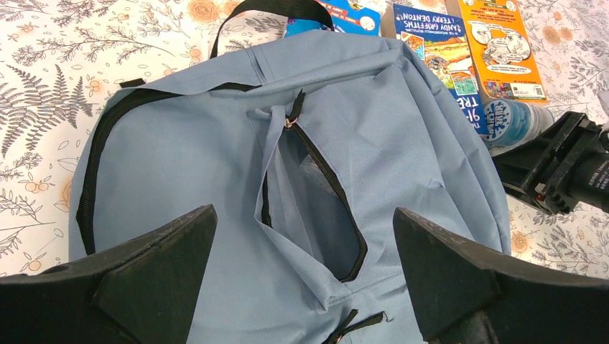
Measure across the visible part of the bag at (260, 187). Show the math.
True size: about 40.1 cm
Edges: (72, 187), (501, 187)
Apparent size = 501 - 72 = 429 px
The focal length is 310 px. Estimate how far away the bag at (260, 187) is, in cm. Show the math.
Distance = focal length * true size / apparent size = 310 * 40.1 / 429 = 29.0 cm
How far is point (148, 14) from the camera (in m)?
0.377
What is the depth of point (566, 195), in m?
0.340
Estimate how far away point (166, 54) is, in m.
0.370
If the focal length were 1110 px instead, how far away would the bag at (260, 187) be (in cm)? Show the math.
Distance = focal length * true size / apparent size = 1110 * 40.1 / 429 = 103.8 cm
